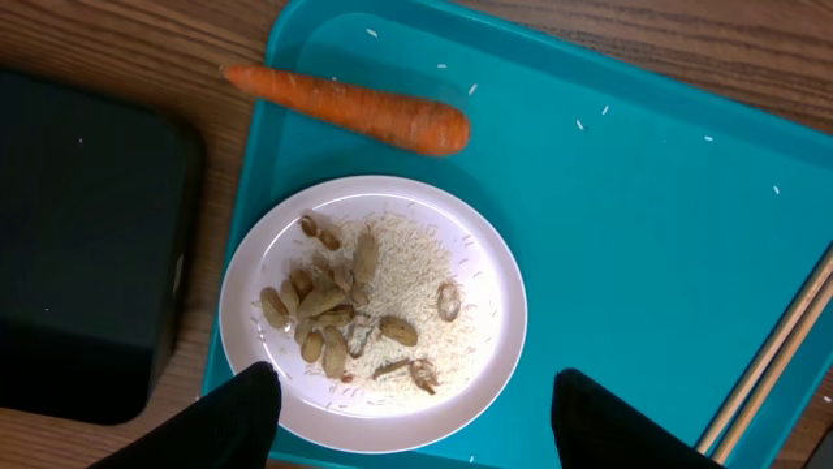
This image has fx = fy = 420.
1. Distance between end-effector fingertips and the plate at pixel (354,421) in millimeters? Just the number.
220
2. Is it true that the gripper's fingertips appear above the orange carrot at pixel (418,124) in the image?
No
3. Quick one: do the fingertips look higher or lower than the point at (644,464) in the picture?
Higher
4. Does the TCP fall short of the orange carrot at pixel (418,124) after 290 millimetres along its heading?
No
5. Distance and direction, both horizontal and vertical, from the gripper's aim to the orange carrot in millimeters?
right 1, then up 27
